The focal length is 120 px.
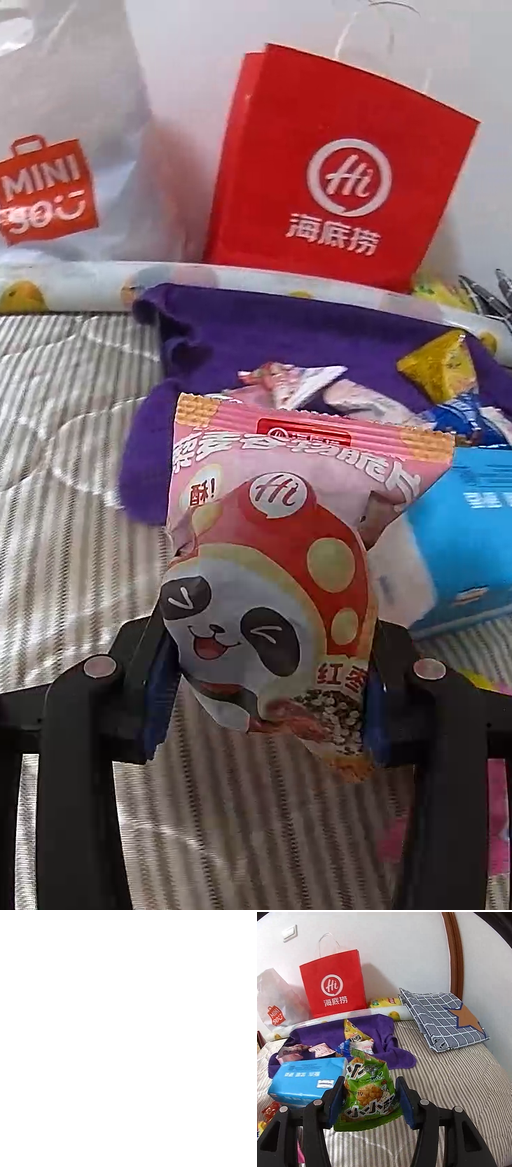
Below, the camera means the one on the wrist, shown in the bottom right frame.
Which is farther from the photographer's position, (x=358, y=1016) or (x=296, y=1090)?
(x=358, y=1016)

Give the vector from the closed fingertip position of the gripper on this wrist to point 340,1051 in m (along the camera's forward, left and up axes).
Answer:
(0.136, 0.086, 0.020)

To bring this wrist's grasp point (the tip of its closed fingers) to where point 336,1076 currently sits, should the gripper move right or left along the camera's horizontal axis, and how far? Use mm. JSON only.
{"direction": "left", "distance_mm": 57}

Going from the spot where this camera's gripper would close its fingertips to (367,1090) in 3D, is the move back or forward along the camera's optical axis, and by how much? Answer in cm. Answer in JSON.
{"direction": "back", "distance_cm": 3.3}

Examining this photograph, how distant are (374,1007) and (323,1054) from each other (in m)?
0.264

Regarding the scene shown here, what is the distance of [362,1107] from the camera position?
0.290 feet

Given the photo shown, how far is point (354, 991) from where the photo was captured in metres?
0.401

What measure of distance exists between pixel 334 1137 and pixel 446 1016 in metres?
0.454

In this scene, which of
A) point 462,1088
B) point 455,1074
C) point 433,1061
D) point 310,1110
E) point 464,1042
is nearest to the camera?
point 310,1110

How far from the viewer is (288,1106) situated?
0.493 feet

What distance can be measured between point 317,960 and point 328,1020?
0.232m

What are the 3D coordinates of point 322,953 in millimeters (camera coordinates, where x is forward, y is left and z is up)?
(393, 261, 398)

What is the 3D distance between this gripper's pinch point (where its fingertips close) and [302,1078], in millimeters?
122

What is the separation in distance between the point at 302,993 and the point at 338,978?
265 mm

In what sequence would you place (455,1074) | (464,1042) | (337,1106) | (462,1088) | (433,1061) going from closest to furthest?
(337,1106) < (462,1088) < (455,1074) < (433,1061) < (464,1042)

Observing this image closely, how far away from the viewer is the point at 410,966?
1.594ft

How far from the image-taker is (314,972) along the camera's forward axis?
0.337m

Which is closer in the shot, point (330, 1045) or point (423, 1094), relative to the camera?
point (423, 1094)

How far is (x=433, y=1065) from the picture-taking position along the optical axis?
0.832ft

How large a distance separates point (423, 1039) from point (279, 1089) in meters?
0.365

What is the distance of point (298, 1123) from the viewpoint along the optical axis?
0.172 ft

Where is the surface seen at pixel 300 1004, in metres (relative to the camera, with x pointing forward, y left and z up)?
(0.407, 0.351, 0.158)

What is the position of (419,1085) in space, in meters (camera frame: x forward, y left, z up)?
(0.212, -0.069, -0.085)

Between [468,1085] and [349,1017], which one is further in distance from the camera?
[349,1017]

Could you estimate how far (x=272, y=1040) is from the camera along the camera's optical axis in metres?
0.376

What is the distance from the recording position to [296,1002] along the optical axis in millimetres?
385

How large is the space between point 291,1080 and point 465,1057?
1.279 ft
